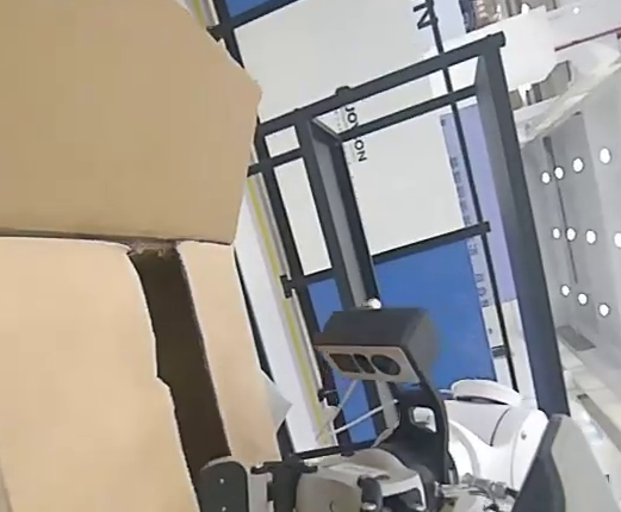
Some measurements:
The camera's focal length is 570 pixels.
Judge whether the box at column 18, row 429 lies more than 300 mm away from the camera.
no

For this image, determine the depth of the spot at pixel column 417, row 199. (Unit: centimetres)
It's about 323 cm away.

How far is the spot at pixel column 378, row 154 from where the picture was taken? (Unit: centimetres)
Approximately 324 cm.

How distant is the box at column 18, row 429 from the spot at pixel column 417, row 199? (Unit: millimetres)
About 3132 mm, straight-line.

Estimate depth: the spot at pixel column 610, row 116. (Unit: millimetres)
About 6125 mm from the camera.

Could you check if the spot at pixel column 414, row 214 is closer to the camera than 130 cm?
no

